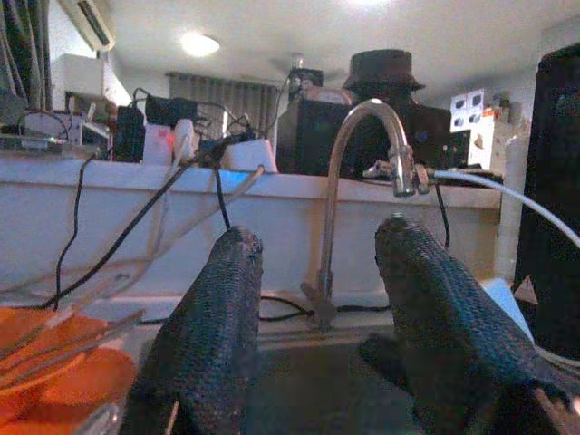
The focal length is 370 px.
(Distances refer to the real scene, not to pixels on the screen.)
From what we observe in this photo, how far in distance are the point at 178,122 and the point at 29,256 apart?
10.27 inches

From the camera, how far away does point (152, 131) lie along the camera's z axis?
54.0 centimetres

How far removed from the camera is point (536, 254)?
0.53 meters

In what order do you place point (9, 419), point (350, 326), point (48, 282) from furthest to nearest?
point (350, 326) > point (48, 282) > point (9, 419)

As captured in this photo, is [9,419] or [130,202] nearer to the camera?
[9,419]

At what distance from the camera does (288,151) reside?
27.62 inches

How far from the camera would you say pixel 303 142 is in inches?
25.95

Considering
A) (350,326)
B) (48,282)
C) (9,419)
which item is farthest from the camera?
(350,326)

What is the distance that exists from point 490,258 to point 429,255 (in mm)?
692

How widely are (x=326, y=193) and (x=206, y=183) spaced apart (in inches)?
6.90

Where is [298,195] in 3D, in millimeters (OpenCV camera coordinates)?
(11, -39, 555)

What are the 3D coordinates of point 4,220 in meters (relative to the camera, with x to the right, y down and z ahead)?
(-0.365, -0.001, 0.460)

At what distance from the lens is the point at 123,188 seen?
0.48 meters

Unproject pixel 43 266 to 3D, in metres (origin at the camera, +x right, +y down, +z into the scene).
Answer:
(-0.320, 0.059, 0.467)

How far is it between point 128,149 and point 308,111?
1.025 feet

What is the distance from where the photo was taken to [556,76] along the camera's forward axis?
0.49 m

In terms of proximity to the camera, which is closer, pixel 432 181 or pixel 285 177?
pixel 432 181

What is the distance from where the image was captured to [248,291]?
0.08m

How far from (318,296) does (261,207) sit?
159mm

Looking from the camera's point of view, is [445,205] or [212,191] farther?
[445,205]

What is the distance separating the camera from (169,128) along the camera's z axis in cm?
54.1

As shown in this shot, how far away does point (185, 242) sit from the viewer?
0.53 m

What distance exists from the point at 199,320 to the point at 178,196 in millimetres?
480
